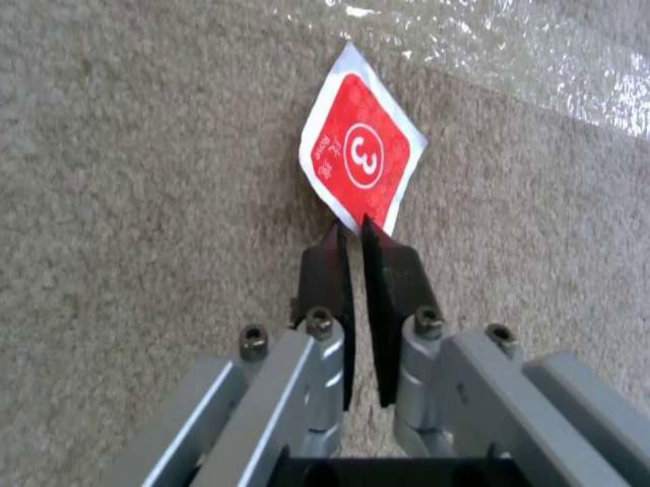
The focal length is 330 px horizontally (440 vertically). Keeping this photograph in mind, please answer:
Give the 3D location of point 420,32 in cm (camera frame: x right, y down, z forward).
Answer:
(4.7, -8.0, 16.6)

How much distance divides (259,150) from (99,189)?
5.8 cm

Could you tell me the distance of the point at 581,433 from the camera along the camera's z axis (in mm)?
64

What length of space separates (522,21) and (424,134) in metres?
0.090

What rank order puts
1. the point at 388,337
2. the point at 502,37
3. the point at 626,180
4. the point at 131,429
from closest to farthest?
the point at 388,337 → the point at 131,429 → the point at 502,37 → the point at 626,180

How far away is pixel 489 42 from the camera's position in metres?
0.185

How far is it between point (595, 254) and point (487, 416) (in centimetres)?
22.6

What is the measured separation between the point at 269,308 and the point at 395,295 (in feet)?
0.205

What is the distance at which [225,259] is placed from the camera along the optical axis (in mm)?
133

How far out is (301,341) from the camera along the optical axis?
0.079 m

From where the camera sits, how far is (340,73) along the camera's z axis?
147 millimetres

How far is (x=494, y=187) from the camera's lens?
19.0 cm

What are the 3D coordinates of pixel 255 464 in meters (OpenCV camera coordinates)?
(-0.012, 0.028, 0.055)

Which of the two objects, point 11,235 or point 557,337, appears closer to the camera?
point 11,235

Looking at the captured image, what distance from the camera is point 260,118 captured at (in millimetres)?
136

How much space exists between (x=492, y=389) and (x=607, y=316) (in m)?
0.241

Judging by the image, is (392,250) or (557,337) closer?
(392,250)

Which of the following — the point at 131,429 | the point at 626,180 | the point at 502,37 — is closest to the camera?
the point at 131,429

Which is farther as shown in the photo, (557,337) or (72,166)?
(557,337)

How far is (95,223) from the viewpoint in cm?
11.4

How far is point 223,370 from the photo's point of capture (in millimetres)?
75

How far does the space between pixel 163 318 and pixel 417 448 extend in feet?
0.312

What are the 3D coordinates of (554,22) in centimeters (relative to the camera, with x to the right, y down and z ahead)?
(14.3, -10.5, 20.6)
